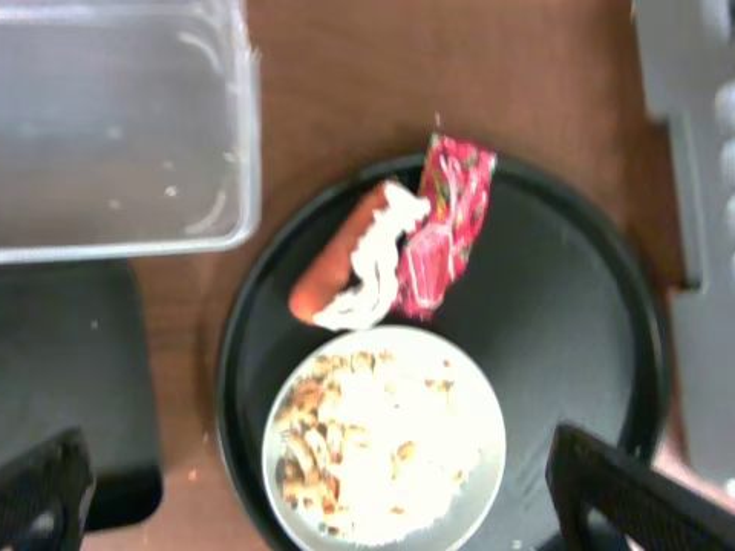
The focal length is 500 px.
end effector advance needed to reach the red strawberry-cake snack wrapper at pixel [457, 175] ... 0.30 m
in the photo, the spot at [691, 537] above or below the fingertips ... below
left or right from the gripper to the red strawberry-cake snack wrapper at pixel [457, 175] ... right
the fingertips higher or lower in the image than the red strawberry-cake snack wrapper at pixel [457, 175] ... lower
